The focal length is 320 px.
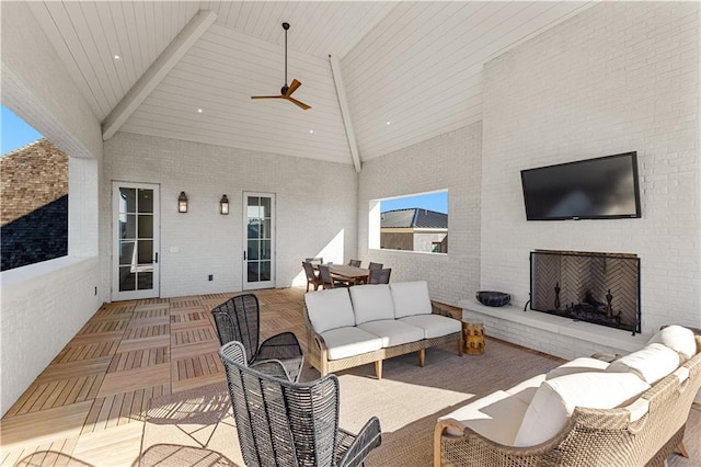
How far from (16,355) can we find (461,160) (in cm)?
699

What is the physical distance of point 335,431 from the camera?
142 cm

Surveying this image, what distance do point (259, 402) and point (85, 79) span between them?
5424 millimetres

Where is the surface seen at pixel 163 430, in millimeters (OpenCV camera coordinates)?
(-1470, 1548, 2508)

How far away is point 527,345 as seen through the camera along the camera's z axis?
4336mm

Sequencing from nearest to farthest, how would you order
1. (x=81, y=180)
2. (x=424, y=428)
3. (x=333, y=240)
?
(x=424, y=428), (x=81, y=180), (x=333, y=240)

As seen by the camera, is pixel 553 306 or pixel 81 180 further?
pixel 81 180

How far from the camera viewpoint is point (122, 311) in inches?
236

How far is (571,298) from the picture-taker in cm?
441

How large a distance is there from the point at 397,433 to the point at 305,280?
6732mm

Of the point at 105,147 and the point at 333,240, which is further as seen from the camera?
the point at 333,240

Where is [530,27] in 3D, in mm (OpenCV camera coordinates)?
(2508, -2858, 4434)

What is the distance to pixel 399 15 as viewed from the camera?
5.19 metres

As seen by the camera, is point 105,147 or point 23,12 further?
point 105,147

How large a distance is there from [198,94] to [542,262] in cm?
707

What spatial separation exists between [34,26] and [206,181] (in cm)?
469

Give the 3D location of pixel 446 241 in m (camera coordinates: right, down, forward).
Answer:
(2.26, 0.19, 7.52)

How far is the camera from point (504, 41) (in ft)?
15.6

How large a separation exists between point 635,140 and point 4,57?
233 inches

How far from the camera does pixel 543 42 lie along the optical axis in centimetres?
441

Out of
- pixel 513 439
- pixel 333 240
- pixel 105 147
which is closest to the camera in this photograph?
pixel 513 439

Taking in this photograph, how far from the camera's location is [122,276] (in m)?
6.86

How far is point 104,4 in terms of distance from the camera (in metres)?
3.51
